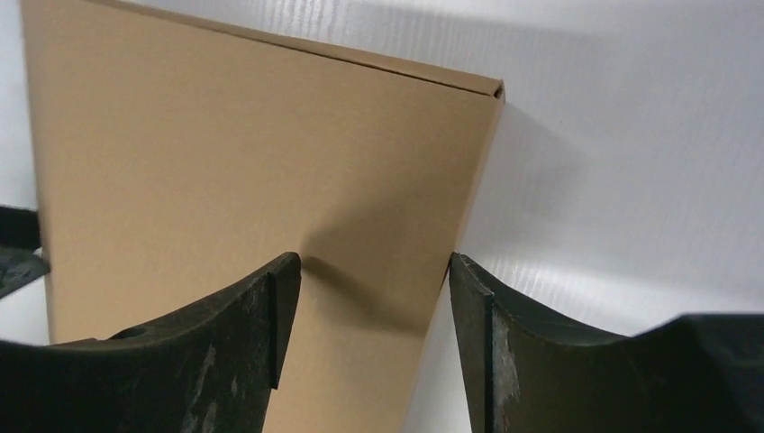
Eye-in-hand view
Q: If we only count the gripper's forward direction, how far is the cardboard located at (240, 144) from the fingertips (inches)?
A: Approximately 1.6 in.
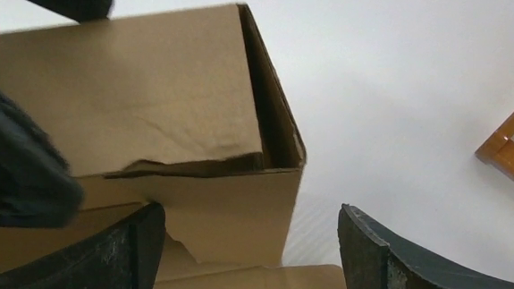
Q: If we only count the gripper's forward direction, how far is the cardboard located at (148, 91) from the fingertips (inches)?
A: Approximately 0.3 in.
